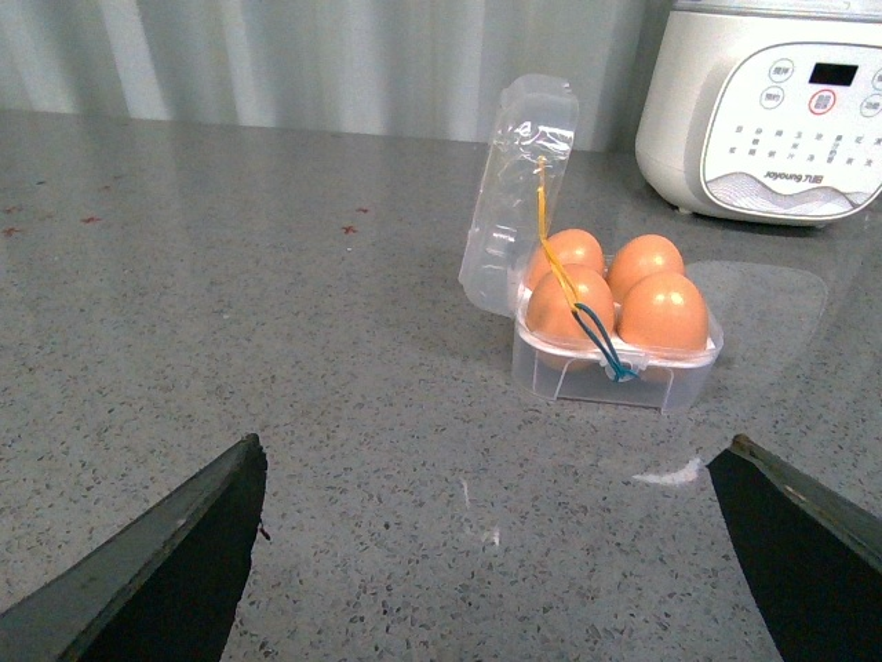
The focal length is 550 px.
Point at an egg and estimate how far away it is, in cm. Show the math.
Pixel: (663, 316)
Edge pixels: (619, 311), (707, 311)
Size in the image = 707 - 619 = 88 px
True size ~ 3.8 cm
Depth = focal length * true size / size in the image = 550 * 3.8 / 88 = 23.8 cm
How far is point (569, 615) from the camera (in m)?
0.176
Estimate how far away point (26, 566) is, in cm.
18.2
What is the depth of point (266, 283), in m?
0.356
